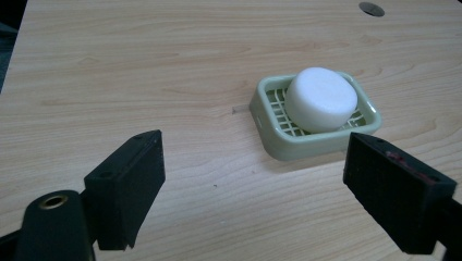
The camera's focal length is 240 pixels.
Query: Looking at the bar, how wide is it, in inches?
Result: 2.4 inches.
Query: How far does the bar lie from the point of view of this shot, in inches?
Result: 8.5 inches.
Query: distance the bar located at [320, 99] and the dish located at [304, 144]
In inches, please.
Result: 1.7 inches.
